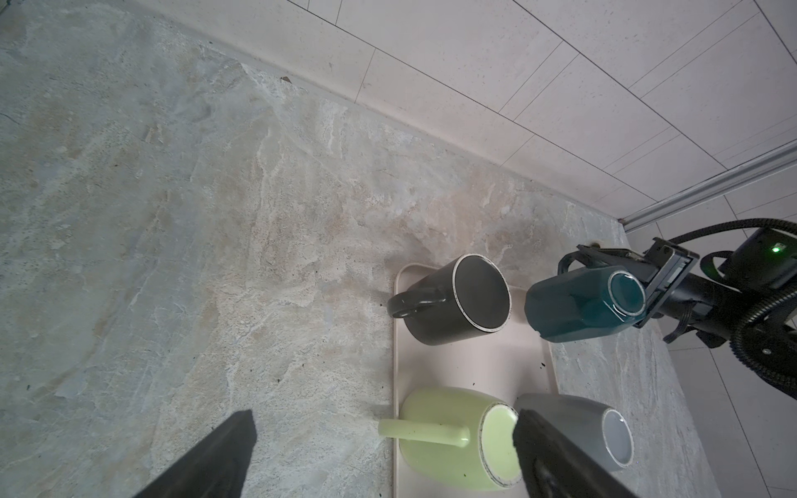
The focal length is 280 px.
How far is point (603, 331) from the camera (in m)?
0.302
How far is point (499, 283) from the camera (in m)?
0.302
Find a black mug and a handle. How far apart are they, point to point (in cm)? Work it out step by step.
Black mug: pixel (455, 306), depth ≈ 26.8 cm
Handle: pixel (402, 429), depth ≈ 24.5 cm
Difference in the image plane ≈ 11.0 cm
Depth difference = 26.8 - 24.5 = 2.3 cm
Straight-line distance = √(difference in the image plane² + depth difference²) = √(11.0² + 2.3²) = 11.2 cm
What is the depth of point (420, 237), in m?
0.408
